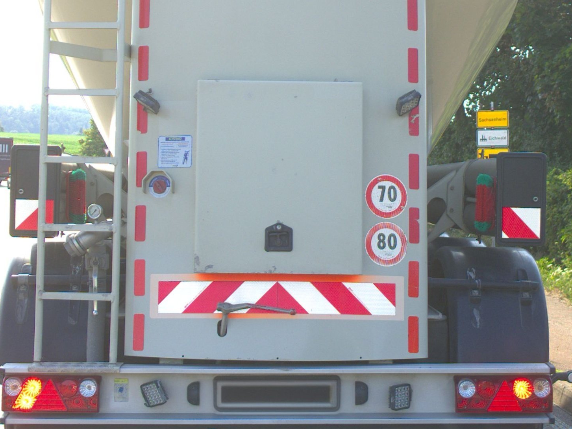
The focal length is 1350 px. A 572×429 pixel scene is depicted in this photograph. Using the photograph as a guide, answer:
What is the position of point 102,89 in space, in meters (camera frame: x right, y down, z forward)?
(-0.95, -0.65, 6.97)

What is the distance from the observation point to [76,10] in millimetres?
6436

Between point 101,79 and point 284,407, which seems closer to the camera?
point 284,407

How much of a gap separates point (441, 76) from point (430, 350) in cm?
144

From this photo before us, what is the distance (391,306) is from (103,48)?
6.63ft

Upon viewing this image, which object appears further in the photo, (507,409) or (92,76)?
(92,76)

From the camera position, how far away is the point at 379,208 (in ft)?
19.6

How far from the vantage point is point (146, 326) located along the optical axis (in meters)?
5.92

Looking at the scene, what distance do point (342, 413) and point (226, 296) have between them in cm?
72

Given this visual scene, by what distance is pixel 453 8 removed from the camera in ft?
20.5

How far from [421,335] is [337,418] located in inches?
20.5

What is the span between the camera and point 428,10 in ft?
20.1

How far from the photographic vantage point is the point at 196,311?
19.2ft

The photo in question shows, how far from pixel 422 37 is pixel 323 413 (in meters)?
1.73

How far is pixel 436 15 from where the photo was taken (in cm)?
620

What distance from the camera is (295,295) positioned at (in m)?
5.85

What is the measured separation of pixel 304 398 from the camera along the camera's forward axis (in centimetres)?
586

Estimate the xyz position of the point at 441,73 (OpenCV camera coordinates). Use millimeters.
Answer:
(780, -704, 6778)

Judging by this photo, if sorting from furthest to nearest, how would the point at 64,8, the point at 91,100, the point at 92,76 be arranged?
1. the point at 91,100
2. the point at 64,8
3. the point at 92,76

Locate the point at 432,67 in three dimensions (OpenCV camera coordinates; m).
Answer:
(0.67, -0.67, 6.21)

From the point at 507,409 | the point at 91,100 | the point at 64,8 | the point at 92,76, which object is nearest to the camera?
the point at 507,409

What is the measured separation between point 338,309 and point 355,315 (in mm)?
81
